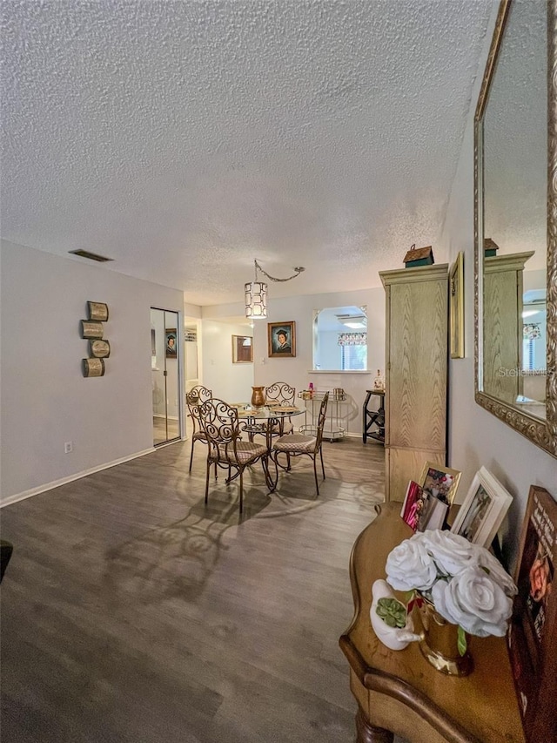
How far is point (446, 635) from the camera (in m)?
0.626
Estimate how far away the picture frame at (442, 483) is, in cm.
110.4
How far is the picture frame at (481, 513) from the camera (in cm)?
81.4
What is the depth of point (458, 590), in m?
0.567
